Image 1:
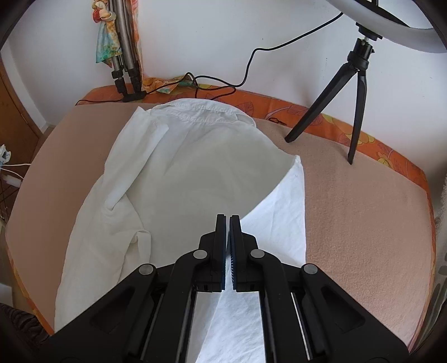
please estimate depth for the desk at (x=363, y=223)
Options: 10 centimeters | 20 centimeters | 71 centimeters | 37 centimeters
20 centimeters
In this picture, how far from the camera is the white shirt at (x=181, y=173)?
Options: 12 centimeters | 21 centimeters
21 centimeters
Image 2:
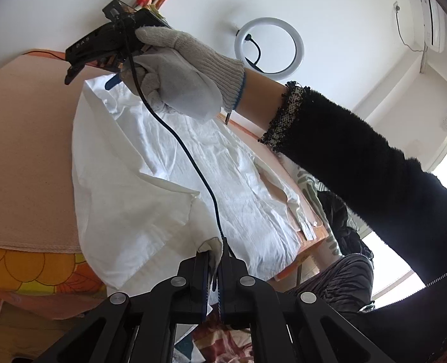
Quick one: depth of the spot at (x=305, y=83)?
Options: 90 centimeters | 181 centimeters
90 centimeters
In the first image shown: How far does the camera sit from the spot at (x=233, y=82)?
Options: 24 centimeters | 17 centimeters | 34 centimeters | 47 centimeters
34 centimeters
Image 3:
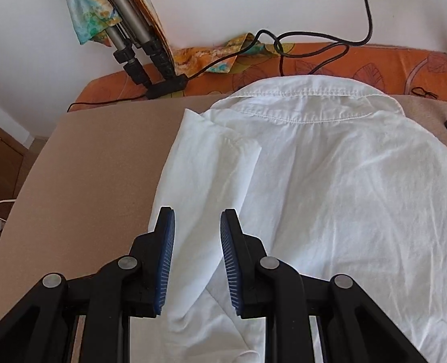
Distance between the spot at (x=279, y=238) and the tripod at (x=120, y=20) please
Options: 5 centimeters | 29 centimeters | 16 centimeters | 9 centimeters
29 centimeters
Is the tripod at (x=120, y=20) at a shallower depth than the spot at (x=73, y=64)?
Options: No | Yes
Yes
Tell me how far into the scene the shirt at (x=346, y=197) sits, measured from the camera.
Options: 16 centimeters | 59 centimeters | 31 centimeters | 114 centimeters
16 centimeters
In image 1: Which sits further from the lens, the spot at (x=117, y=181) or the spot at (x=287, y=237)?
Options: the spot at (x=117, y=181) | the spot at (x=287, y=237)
the spot at (x=117, y=181)
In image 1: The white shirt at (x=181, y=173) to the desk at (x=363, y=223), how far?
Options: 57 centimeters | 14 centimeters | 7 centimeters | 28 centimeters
28 centimeters
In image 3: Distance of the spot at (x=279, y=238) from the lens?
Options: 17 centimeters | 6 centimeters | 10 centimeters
17 centimeters
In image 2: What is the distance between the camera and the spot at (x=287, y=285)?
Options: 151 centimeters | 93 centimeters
93 centimeters
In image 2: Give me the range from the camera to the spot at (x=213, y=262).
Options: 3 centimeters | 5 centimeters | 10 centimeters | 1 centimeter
10 centimeters
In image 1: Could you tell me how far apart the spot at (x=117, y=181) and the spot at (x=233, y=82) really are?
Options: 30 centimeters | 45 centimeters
30 centimeters
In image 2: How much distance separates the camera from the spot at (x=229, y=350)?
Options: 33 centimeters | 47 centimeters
47 centimeters
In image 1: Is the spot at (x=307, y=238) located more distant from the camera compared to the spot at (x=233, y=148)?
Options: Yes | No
No
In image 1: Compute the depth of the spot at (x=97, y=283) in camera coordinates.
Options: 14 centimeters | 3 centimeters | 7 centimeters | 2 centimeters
14 centimeters
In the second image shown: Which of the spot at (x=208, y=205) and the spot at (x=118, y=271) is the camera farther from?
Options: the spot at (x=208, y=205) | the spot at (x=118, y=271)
the spot at (x=208, y=205)
